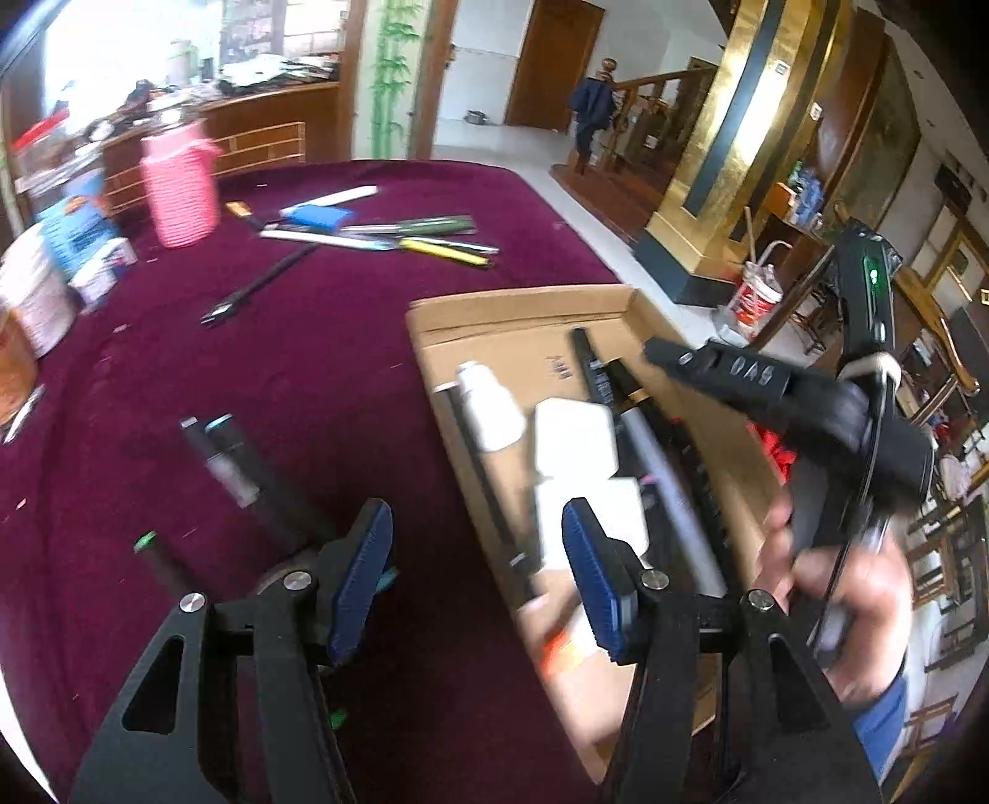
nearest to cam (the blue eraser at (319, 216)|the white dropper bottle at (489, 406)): The white dropper bottle.
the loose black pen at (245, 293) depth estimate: 27.9 cm.
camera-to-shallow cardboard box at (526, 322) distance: 30.0 cm.
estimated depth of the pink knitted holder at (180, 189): 26.0 cm.
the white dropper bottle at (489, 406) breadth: 3.1 cm.
